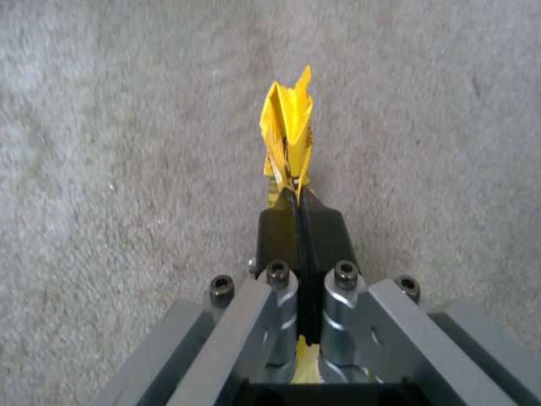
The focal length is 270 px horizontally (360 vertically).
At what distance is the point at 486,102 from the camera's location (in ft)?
0.664

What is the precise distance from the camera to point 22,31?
0.169 m

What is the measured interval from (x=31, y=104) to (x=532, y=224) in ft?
1.146

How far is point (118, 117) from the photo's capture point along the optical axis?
172 millimetres

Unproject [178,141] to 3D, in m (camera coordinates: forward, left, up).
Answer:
(0.176, 0.059, 0.030)

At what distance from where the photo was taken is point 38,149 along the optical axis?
6.54 inches

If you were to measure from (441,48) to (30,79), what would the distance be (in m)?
0.279

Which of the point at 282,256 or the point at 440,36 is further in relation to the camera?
the point at 440,36

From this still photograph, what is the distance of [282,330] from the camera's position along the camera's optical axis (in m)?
0.093

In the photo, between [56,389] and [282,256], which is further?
[56,389]

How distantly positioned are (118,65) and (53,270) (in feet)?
0.337

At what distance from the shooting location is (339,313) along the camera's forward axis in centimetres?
9.1

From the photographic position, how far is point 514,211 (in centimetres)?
20.0

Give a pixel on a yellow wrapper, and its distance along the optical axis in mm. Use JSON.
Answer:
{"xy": [287, 136], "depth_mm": 139}

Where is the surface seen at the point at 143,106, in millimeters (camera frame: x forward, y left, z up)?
(174, 81, 46)

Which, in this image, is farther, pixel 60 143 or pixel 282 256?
pixel 60 143

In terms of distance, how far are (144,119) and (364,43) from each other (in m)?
0.155

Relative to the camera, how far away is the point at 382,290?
8.0cm
